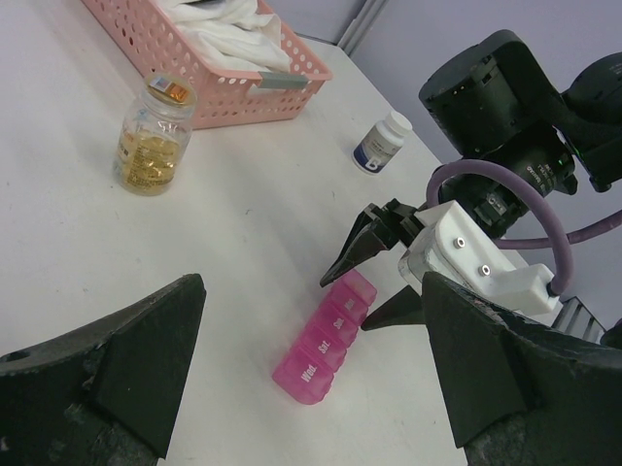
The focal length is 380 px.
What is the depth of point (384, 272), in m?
0.442
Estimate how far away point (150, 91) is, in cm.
26.7
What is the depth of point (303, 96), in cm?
50.3
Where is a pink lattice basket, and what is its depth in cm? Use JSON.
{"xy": [234, 97], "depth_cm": 40.5}
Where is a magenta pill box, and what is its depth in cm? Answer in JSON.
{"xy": [305, 373], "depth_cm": 27.9}
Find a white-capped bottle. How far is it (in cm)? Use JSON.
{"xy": [383, 141], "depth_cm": 52.4}
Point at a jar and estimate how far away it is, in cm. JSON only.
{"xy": [156, 130], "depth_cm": 28.4}
